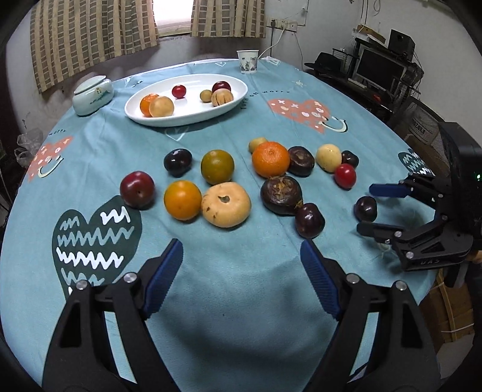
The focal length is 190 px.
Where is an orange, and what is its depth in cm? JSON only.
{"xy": [270, 158], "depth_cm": 20.5}
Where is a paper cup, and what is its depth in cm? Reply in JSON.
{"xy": [248, 57], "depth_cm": 47.3}
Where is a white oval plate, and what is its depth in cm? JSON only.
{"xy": [191, 115], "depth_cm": 25.1}
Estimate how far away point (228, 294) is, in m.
0.132
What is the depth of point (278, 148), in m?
0.211
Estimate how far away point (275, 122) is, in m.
0.307
